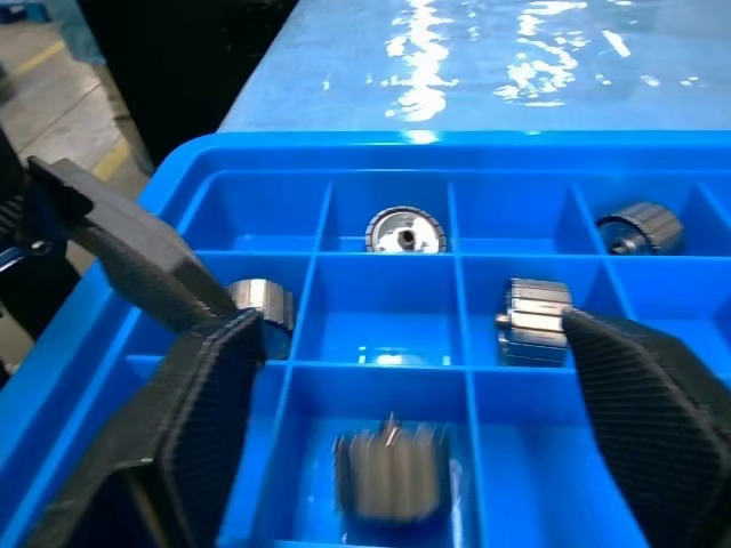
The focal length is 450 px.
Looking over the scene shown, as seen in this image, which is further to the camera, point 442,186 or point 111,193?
point 442,186

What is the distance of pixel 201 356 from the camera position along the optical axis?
0.238ft

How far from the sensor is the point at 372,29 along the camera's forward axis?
45.6cm

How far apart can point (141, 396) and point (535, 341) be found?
11.9 centimetres

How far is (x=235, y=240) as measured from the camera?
20.9cm

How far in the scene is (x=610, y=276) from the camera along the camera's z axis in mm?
156

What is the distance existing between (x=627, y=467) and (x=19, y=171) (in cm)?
14.4

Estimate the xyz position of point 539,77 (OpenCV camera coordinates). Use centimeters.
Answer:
(14.0, -15.6, 35.1)

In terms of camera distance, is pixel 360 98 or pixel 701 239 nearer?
pixel 701 239

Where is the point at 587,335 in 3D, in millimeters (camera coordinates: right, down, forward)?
(45, 12, 88)

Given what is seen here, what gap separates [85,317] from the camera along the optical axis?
0.427 feet

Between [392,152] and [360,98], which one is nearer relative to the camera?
[392,152]

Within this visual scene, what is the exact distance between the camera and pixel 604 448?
81 millimetres

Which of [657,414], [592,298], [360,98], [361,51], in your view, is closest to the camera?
[657,414]

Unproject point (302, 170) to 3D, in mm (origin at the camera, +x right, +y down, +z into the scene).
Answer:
(-25, -44, 187)

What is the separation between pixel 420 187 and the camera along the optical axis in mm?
189

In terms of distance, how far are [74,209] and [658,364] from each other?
0.427ft

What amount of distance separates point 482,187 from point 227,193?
0.109 meters

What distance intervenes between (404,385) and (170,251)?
0.252 ft

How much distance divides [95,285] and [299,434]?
79mm

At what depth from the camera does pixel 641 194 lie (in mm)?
184

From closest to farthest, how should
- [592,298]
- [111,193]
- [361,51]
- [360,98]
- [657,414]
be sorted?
[657,414], [111,193], [592,298], [360,98], [361,51]

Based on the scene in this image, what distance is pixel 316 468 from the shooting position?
0.142m
